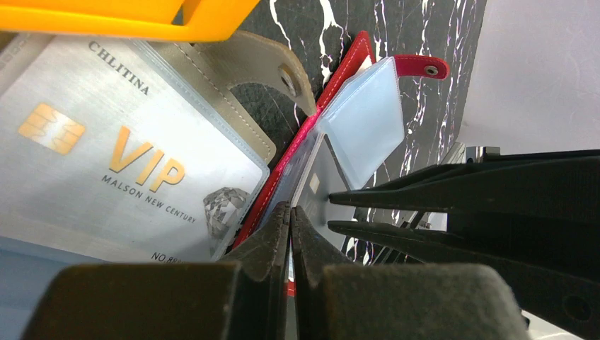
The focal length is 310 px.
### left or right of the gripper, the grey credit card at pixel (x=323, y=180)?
Right

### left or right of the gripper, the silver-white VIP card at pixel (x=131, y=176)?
Left

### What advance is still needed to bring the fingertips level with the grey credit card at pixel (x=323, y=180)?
Roughly 0.030 metres

